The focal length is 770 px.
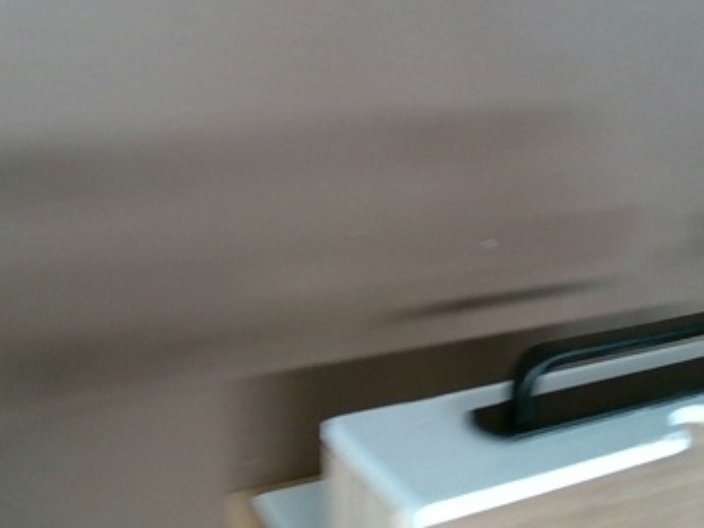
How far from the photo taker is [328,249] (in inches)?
18.09

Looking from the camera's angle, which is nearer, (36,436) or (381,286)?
(36,436)

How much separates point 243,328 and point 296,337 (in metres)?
0.036

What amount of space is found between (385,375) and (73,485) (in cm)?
20.5

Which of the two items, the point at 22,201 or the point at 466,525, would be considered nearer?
the point at 22,201

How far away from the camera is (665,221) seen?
23.38 inches

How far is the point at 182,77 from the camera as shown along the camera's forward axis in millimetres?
390

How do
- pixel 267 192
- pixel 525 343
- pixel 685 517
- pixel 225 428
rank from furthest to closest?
pixel 525 343 > pixel 685 517 > pixel 225 428 > pixel 267 192

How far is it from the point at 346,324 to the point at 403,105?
13.8cm

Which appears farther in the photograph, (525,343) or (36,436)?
(525,343)

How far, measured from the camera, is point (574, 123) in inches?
20.69

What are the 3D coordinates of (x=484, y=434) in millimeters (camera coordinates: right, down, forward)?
(60, 78, 352)

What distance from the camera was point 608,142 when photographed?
544 mm

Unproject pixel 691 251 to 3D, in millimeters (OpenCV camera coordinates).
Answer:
(268, -10, 619)

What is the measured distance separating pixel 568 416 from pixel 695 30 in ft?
1.110

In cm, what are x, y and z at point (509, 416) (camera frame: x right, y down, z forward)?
(7.3, 7.1, 35.8)

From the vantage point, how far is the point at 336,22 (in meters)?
0.424

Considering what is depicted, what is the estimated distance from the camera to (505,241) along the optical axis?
1.720 ft

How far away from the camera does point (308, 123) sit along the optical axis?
43.2cm

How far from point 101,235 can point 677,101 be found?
1.373ft

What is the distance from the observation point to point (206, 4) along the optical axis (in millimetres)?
386

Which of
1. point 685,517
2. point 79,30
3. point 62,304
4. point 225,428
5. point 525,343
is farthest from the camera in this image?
point 525,343

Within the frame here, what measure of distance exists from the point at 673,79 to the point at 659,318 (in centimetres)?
18.7
